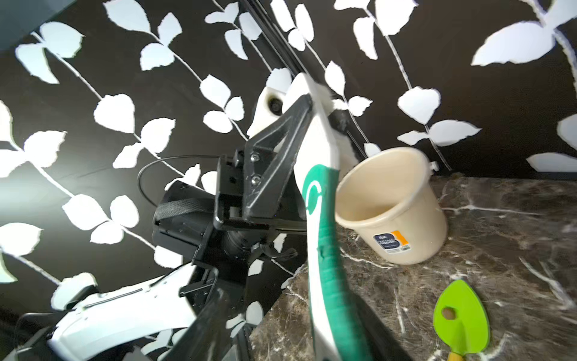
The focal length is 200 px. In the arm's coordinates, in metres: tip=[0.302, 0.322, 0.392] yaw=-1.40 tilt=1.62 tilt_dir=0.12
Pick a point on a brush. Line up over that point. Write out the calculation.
Brush: pixel (325, 219)
Where the gripper would land: below the picture
Error right in the picture ≈ 0.037 m
Error up in the picture ≈ 0.005 m
Picture right, in the arm's axes = (cos(yaw), sin(yaw)) = (cos(-1.40), sin(-1.40)) = (0.170, -0.985)
Picture up, in the arm's axes = (-sin(yaw), cos(yaw)) = (0.985, 0.170)
Move = error right × picture right + error up × picture up = 0.037 × (0.170, -0.985) + 0.005 × (0.985, 0.170) = (0.011, -0.036) m
Target = tip + move = (0.302, 0.322) + (0.011, -0.036) = (0.313, 0.286) m
Length of the move = √(0.011² + (-0.036)²) = 0.038 m
Lined up before moving (within 0.02 m)? 0.038 ≥ 0.02, so no
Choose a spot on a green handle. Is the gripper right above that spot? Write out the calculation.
Green handle: pixel (328, 265)
Where the gripper would land: below the picture
Error right in the picture ≈ 0.031 m
Error up in the picture ≈ -0.011 m, after correcting for the viewing angle (in raw pixels, the point is above the landing spot)
Picture right, in the arm's axes = (cos(yaw), sin(yaw)) = (cos(-1.40), sin(-1.40)) = (0.170, -0.985)
Picture up, in the arm's axes = (-sin(yaw), cos(yaw)) = (0.985, 0.170)
Move = error right × picture right + error up × picture up = 0.031 × (0.170, -0.985) + (-0.011) × (0.985, 0.170) = (-0.006, -0.032) m
Target = tip + move = (0.302, 0.322) + (-0.006, -0.032) = (0.296, 0.290) m
Length of the move = √((-0.006)² + (-0.032)²) = 0.033 m
Lined up (within 0.02 m)? 0.033 ≥ 0.02, so no
